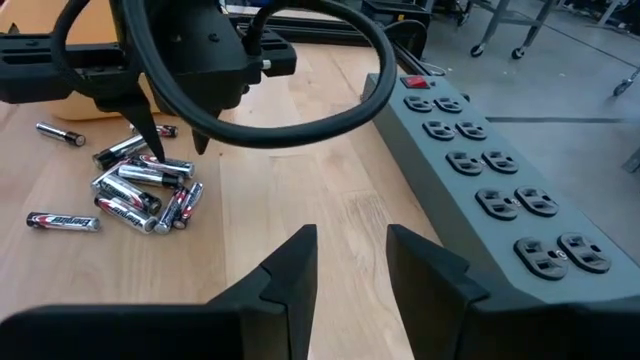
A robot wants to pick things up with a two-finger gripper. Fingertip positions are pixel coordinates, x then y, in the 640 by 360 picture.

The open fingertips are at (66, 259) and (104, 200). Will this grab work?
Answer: No

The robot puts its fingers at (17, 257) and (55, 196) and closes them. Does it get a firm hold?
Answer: Yes

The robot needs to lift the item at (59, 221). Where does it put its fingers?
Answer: [[48, 241], [77, 210]]

